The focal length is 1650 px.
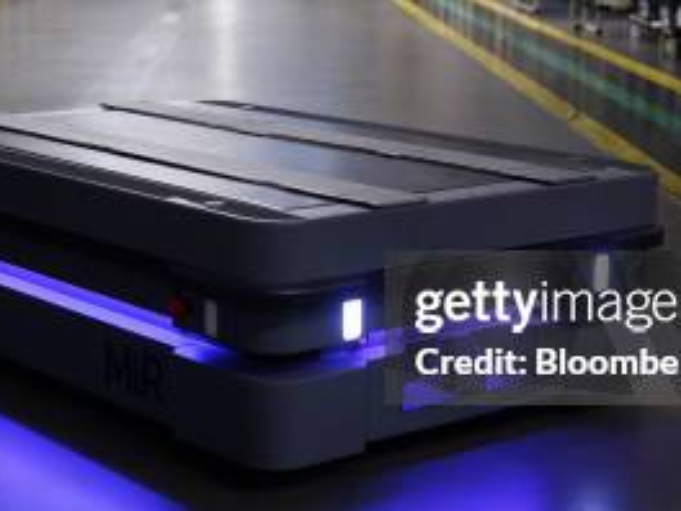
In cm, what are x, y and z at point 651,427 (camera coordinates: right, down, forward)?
(73, 40, 399)

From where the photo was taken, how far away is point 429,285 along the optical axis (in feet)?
11.7

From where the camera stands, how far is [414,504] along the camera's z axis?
3422 millimetres

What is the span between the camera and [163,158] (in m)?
4.07

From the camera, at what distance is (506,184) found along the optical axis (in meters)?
3.85

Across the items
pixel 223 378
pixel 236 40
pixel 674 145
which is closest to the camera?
pixel 223 378

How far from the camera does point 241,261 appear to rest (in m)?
3.32

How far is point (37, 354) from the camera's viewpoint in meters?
4.02

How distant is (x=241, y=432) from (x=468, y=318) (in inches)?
23.9

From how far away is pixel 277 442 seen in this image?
340cm

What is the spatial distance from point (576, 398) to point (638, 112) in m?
5.79

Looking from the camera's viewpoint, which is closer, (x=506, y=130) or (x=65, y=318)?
(x=65, y=318)

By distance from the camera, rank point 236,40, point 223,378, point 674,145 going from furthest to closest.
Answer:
point 236,40, point 674,145, point 223,378

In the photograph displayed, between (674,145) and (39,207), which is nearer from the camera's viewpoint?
(39,207)

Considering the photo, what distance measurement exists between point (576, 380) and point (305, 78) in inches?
287

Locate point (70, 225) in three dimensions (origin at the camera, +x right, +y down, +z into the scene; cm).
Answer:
(-63, -7, 382)

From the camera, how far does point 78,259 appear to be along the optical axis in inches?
151

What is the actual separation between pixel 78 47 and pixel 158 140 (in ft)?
29.6

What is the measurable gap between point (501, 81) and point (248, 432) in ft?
26.1

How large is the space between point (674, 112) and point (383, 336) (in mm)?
6325

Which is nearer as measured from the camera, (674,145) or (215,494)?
(215,494)

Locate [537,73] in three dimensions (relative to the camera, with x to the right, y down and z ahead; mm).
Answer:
(1376, -1270, 11569)

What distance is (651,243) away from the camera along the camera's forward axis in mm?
4153
